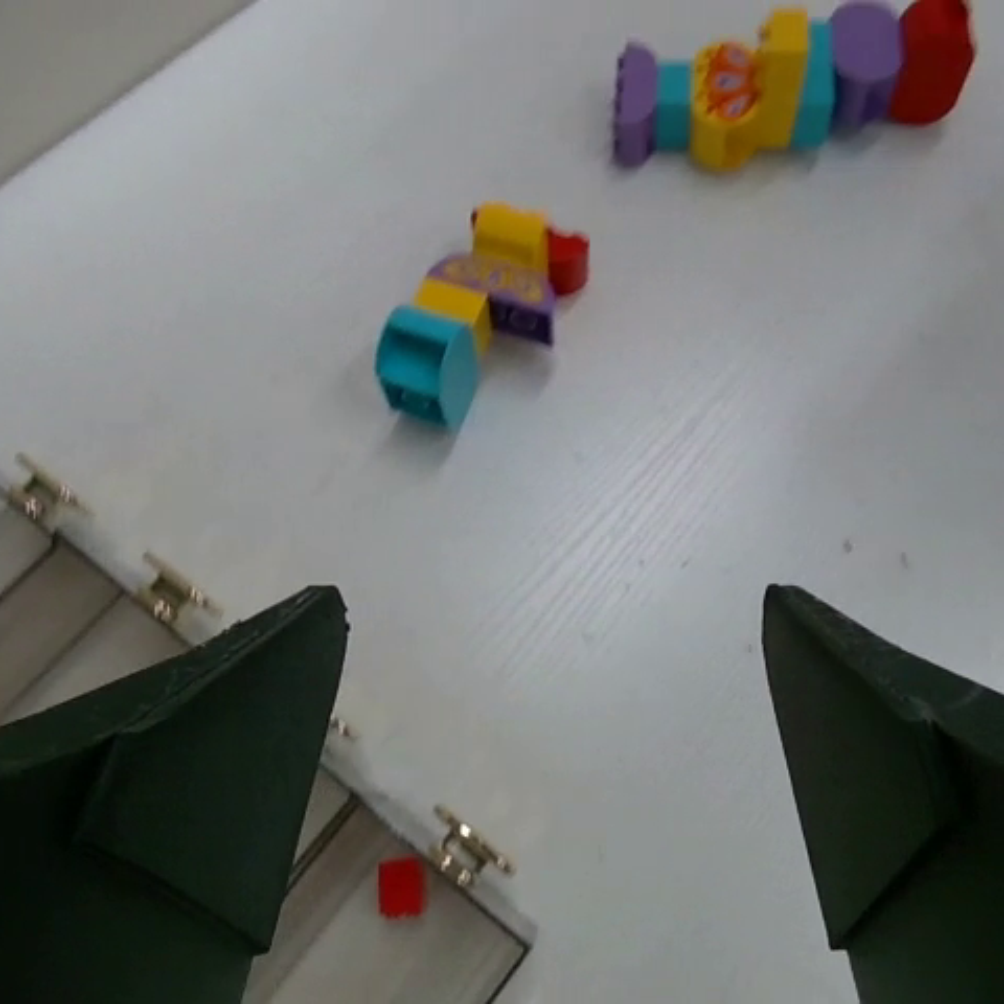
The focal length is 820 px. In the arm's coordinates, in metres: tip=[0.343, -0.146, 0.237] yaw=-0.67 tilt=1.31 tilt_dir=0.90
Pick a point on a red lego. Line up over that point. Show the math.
Red lego: at (402, 887)
Where the gripper would land: (566, 763)
Error right in the image ≈ -0.065 m
Error up in the image ≈ -0.049 m
Image right, in the arm's axes = (cos(yaw), sin(yaw)) = (cos(-0.67), sin(-0.67)) = (0.784, -0.621)
Image up, in the arm's axes = (-sin(yaw), cos(yaw)) = (0.621, 0.784)
Move = error right · image right + error up · image up = -0.065 · (0.784, -0.621) + (-0.049) · (0.621, 0.784) = (-0.081, 0.002) m
Goal = tip + move = (0.343, -0.146) + (-0.081, 0.002) = (0.262, -0.144) m
Length of the move = √((-0.081)² + 0.002²) = 0.081 m
Lined up already (within 0.02 m)? 0.081 ≥ 0.02, so no
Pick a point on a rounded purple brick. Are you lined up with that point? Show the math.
Rounded purple brick: at (869, 36)
Where the gripper would land: (566, 763)
Error right in the image ≈ 0.168 m
Error up in the image ≈ 0.382 m
Image right, in the arm's axes = (cos(yaw), sin(yaw)) = (cos(-0.67), sin(-0.67)) = (0.784, -0.621)
Image up, in the arm's axes = (-sin(yaw), cos(yaw)) = (0.621, 0.784)
Move = error right · image right + error up · image up = 0.168 · (0.784, -0.621) + 0.382 · (0.621, 0.784) = (0.369, 0.195) m
Goal = tip + move = (0.343, -0.146) + (0.369, 0.195) = (0.712, 0.049) m
Length of the move = √(0.369² + 0.195²) = 0.417 m
Lined up (within 0.02 m)? 0.417 ≥ 0.02, so no
